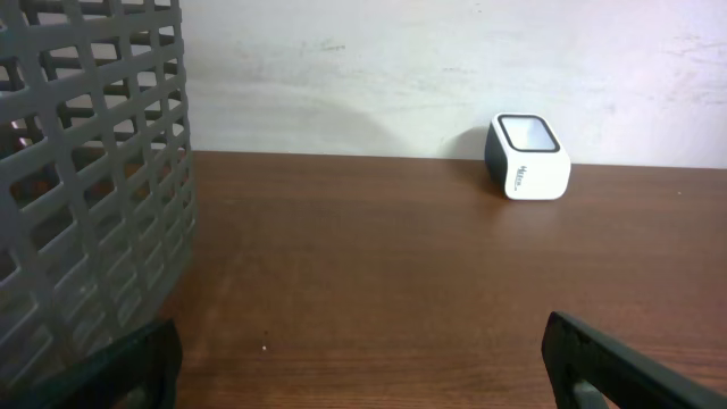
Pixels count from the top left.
Operator: Do you think the spot at [120, 49] or the spot at [437, 94] is closer to the camera? Answer in a sentence.
Robot: In the depth comparison of the spot at [120, 49] and the spot at [437, 94], the closer one is the spot at [120, 49].
Operator: Estimate the real-world distance between the scanner seen at [528, 157] and the spot at [120, 49]. Answer in a sentence.
Robot: Between the scanner seen at [528, 157] and the spot at [120, 49], the distance is 46.3 cm.
Operator: Where along the depth axis is the scanner seen at [528, 157], counting from the camera? Answer in a sentence.
Robot: The scanner seen at [528, 157] sits 49.7 cm from the camera.
Operator: Depth to the spot at [340, 351], please. Answer in a sentence.
Robot: In this image, the depth of the spot at [340, 351] is roughly 29.6 cm.
Operator: From the spot at [584, 332], how far is the spot at [416, 199]? Answer in a sentence.
Robot: Going straight from the spot at [584, 332] to the spot at [416, 199] covers 43.4 cm.
Operator: Find out if the spot at [705, 315] is farther than 17 cm from the camera
Robot: Yes.
